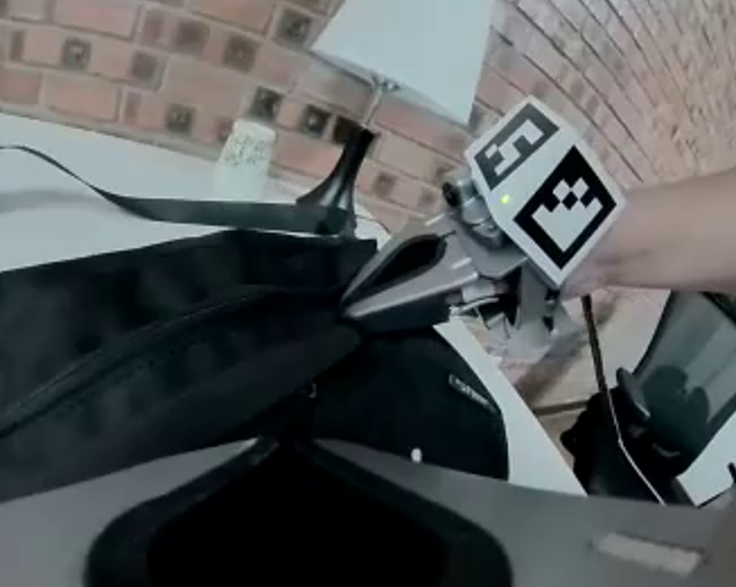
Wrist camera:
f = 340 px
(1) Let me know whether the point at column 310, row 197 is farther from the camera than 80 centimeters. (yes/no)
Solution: no
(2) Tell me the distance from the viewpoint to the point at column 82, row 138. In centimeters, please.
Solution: 31.9
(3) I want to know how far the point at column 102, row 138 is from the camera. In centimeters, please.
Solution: 34.9
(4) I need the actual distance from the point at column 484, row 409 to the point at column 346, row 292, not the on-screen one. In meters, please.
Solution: 0.127
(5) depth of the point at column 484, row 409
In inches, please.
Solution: 9.1
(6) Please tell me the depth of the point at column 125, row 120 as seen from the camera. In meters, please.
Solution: 0.370
